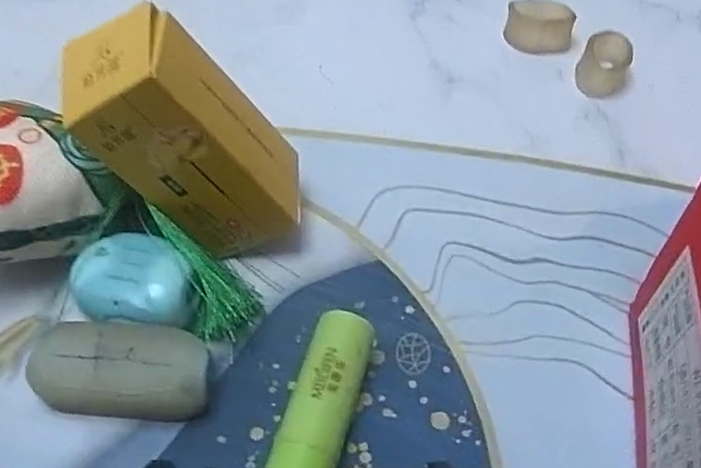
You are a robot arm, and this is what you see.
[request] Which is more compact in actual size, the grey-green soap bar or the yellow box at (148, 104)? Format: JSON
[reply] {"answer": "grey-green soap bar"}
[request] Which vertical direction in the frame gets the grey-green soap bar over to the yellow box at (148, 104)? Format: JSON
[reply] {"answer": "up"}
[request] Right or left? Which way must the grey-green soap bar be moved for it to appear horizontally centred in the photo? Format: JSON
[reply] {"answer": "right"}
